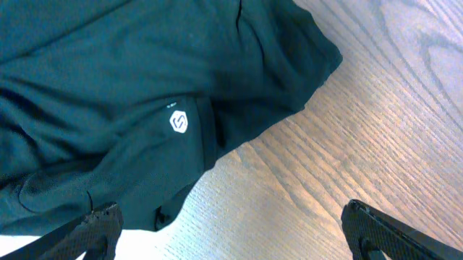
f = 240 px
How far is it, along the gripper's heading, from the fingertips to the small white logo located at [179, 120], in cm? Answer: 12.1 cm
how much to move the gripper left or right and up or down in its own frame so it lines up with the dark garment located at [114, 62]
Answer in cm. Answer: left by 11.8 cm / up by 3.1 cm
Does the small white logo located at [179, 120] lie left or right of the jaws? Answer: left
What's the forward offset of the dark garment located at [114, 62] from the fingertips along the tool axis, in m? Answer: 0.167 m
